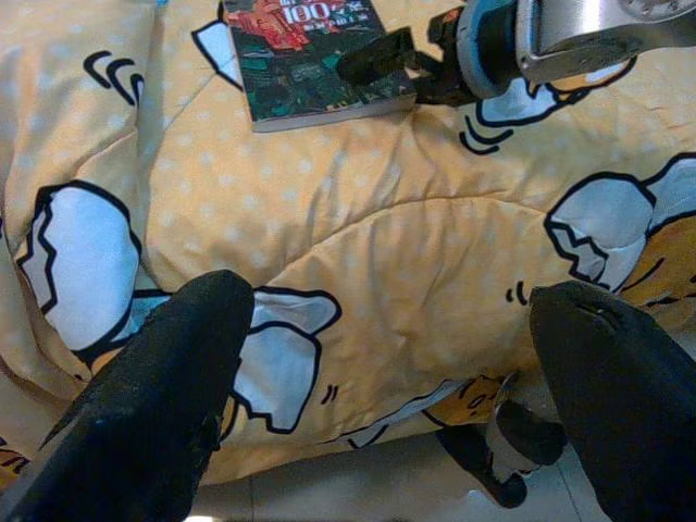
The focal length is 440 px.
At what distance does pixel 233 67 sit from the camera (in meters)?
0.388

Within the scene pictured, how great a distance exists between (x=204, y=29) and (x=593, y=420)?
1.482ft

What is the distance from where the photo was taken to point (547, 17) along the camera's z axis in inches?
9.87

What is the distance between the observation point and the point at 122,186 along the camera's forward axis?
30.6 cm

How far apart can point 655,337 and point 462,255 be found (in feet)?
0.983

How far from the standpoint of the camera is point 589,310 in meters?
0.082

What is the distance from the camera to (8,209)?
0.289m

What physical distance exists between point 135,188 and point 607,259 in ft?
1.296

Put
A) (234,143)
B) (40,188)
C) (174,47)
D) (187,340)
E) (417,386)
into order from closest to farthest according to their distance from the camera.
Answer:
(187,340) → (40,188) → (234,143) → (174,47) → (417,386)

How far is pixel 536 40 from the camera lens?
258 millimetres

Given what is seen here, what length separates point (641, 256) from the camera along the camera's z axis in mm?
408

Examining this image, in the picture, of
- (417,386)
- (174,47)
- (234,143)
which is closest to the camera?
(234,143)

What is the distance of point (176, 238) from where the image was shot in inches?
12.67

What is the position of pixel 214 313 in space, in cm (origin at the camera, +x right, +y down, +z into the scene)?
(-2.5, 1.0, 8.0)

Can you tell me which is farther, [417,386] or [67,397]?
[417,386]

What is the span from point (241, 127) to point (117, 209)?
4.50 inches

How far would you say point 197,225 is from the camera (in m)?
0.324

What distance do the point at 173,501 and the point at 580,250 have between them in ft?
1.277

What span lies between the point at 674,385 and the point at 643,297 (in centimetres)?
45.8

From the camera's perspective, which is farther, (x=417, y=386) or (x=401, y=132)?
(x=417, y=386)

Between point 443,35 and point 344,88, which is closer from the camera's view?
point 443,35

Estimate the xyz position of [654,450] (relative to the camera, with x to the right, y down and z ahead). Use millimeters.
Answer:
(42, 27, 62)

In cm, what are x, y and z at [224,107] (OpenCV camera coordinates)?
(-10.5, -12.7, 36.4)
